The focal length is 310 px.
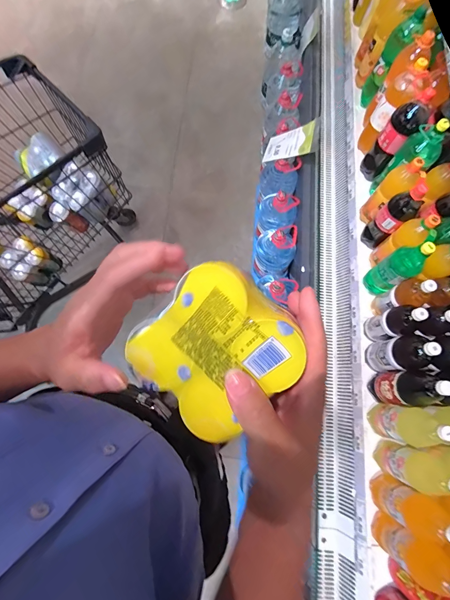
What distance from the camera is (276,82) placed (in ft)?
4.495

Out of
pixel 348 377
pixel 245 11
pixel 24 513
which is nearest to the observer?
pixel 24 513

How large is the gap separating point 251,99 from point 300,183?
51.5 cm

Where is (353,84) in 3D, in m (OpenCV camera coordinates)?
(0.498, -0.836, 1.196)

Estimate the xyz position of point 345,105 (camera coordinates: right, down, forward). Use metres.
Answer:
(0.469, -0.752, 1.194)

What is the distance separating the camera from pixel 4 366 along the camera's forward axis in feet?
0.946

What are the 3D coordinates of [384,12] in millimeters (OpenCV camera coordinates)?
(537, -968, 1035)

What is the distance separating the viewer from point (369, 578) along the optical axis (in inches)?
31.10

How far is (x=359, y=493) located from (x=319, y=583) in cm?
25.8

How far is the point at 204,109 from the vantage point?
4.872 feet

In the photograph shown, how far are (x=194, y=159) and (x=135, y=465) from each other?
5.013 ft

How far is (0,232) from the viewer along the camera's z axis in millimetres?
1036

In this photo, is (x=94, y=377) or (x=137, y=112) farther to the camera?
(x=137, y=112)

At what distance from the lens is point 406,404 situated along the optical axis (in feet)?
2.520

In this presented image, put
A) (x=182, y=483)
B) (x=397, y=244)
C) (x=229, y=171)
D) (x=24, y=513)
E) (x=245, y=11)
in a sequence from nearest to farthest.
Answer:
(x=24, y=513)
(x=182, y=483)
(x=397, y=244)
(x=229, y=171)
(x=245, y=11)

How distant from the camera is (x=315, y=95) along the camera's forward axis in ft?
4.123

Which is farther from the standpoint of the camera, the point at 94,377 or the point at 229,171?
the point at 229,171

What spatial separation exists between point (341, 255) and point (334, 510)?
80.4cm

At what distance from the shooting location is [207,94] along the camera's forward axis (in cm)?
146.9

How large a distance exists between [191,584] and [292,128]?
1.327m

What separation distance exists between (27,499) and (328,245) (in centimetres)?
111.9

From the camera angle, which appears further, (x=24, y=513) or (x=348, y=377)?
(x=348, y=377)

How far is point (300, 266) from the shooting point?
1210mm
